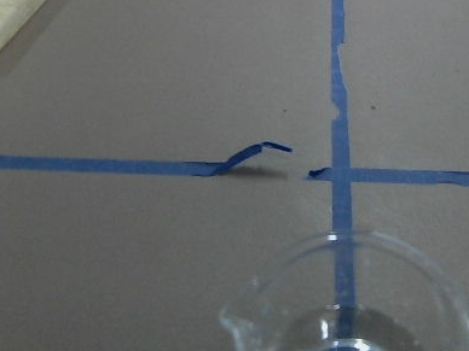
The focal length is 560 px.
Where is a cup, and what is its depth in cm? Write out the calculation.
Pixel: (349, 310)
Edge pixels: (221, 310), (468, 310)
Apparent size = 468 - 221 = 247 px
Physical size ≈ 10.5 cm
Distance from the camera = focal length · physical size / apparent size = 560 · 10.5 / 247 = 23.8 cm
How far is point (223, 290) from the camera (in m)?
0.25
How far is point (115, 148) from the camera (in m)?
0.32
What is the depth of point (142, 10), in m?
0.44
